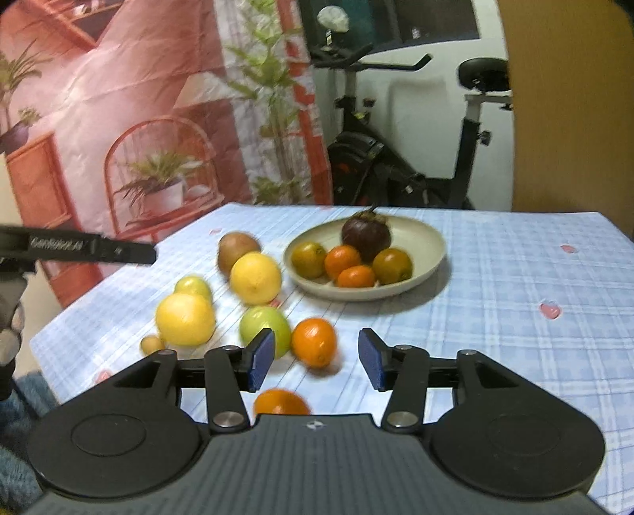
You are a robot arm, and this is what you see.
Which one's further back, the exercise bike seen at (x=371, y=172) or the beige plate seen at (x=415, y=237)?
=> exercise bike
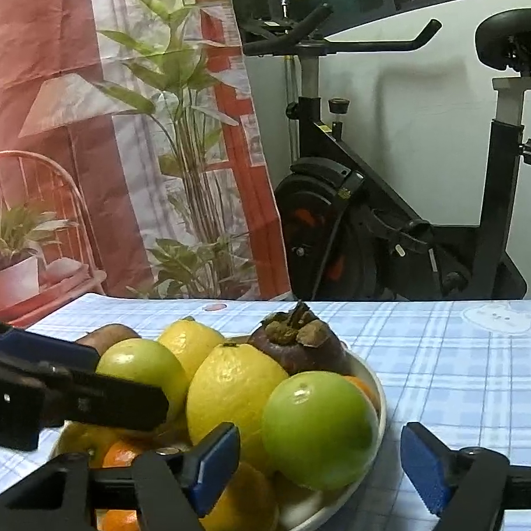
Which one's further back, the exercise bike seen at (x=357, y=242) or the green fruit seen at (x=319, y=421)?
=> exercise bike
